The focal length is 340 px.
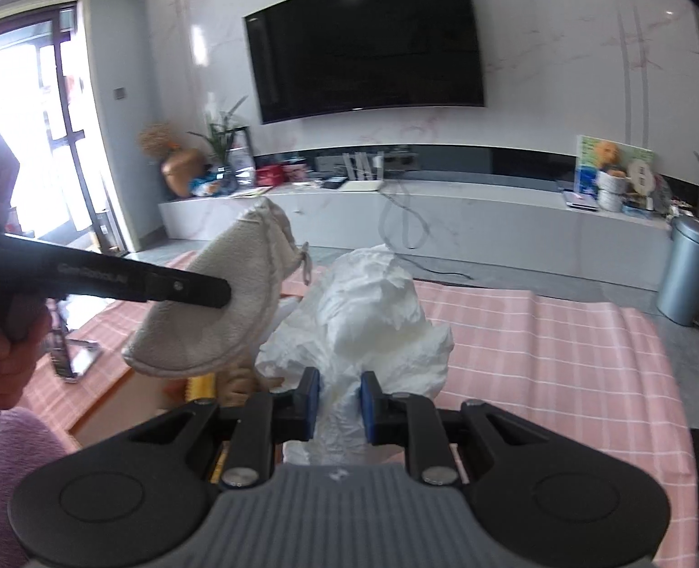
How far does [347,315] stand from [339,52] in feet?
5.552

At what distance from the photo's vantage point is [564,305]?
505 mm

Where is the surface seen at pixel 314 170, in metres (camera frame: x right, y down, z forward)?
(-0.207, -0.676, 1.930)

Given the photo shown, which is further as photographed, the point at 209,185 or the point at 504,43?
the point at 209,185

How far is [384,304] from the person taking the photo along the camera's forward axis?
150 millimetres

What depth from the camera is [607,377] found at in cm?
35.3

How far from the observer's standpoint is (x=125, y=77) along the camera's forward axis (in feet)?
6.115

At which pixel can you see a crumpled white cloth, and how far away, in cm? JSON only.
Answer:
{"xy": [374, 310], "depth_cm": 14.6}

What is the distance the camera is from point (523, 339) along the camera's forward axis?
0.450m

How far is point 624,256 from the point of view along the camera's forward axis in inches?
44.02

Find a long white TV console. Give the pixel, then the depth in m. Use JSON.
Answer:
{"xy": [460, 206], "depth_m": 1.400}

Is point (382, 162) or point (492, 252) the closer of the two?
point (492, 252)

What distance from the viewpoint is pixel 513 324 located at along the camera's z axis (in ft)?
1.582

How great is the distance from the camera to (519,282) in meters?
1.326

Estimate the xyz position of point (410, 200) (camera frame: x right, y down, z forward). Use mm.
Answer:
(275, -376, 1491)

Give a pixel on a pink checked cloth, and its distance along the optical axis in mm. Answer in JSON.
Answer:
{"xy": [551, 338], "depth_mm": 444}

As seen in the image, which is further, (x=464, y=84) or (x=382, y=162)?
(x=382, y=162)

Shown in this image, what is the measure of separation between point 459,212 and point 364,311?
139.4 cm

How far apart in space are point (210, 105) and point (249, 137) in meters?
0.402

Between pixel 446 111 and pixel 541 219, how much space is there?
674mm
